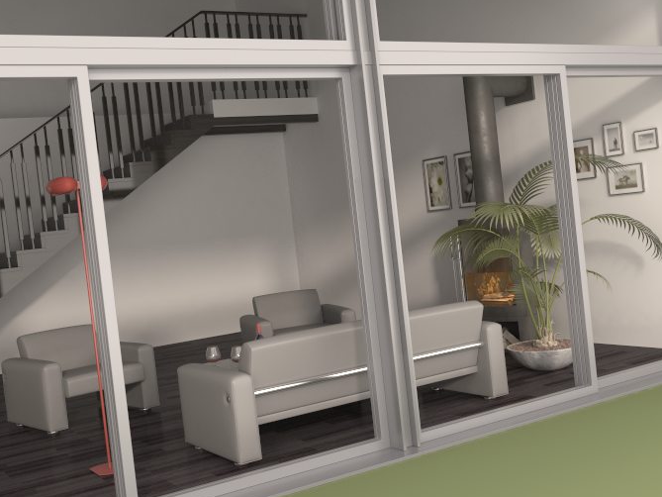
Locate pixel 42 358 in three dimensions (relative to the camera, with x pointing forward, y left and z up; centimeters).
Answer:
(709, 234, -89)

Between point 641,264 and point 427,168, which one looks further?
point 427,168

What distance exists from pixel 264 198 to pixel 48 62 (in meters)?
8.18

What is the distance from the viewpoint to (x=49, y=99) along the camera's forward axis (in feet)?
38.3

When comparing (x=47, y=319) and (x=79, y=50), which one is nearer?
(x=79, y=50)

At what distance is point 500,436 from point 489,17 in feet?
16.1

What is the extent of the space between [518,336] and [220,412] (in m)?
4.01

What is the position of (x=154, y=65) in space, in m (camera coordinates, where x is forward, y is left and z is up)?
(4.34, 0.87, 0.90)

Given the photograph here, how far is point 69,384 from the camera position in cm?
654

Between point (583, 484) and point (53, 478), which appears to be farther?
point (53, 478)

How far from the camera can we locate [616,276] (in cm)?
768

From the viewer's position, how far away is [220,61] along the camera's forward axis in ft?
14.8

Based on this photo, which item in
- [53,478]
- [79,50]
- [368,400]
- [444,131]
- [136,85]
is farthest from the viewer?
[136,85]

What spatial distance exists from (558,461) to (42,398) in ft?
12.7

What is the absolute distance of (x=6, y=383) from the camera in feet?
23.0

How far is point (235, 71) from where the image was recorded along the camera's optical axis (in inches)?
182

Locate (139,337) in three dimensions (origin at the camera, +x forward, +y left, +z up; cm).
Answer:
(1119, 245, -113)

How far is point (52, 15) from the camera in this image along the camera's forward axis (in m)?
11.7

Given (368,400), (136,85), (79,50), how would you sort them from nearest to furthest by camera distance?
(79,50)
(368,400)
(136,85)

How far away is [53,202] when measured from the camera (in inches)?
382

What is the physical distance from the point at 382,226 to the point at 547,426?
158 centimetres

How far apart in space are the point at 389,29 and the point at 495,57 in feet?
15.6

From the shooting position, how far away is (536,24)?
814 cm
